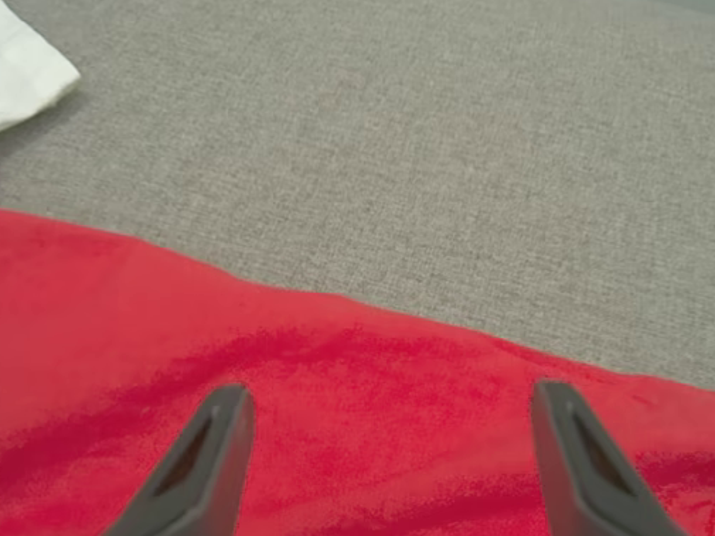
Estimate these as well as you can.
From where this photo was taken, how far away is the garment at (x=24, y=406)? 18.3cm.
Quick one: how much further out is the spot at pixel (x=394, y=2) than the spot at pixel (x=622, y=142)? 5.4cm.
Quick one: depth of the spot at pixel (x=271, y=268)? 22.9cm.
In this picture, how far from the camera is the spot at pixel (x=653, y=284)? 23.2cm.
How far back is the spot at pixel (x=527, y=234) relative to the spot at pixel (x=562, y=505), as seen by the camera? 15.7cm.
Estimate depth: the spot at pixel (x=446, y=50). 30.6cm.
